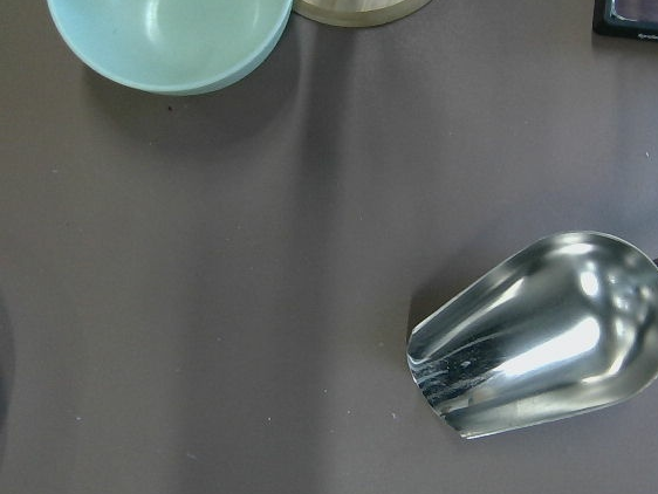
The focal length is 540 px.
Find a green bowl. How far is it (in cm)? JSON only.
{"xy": [170, 7], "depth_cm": 33.6}
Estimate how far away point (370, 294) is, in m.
0.331
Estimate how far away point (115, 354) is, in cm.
32.7
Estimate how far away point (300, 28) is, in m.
0.343
